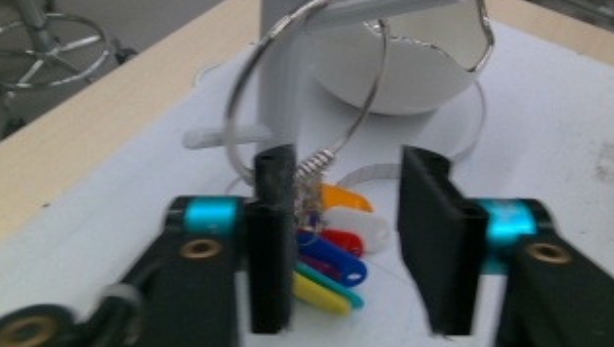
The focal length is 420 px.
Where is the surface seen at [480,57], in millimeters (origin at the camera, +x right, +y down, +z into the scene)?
(111, -75, 269)

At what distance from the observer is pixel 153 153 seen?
10.55 inches

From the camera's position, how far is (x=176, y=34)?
0.378 m

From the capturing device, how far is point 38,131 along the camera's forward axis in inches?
11.35

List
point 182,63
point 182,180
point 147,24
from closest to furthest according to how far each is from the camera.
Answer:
point 182,180, point 182,63, point 147,24

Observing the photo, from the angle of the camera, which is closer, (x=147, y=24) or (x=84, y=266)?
(x=84, y=266)

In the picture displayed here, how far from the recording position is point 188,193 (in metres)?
0.252

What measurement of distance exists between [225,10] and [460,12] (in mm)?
227

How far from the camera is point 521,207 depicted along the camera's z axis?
0.082 m

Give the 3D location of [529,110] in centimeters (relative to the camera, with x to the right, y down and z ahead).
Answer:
(18.4, -5.3, 34.7)

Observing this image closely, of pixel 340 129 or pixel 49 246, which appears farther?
pixel 340 129

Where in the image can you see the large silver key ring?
[308,86]

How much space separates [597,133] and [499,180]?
0.117 metres

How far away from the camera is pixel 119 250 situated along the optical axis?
0.741ft

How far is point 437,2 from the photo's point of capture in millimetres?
113

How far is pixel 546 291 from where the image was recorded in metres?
0.062

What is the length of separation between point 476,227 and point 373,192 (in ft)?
0.650

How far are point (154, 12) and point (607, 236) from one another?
4.896 ft
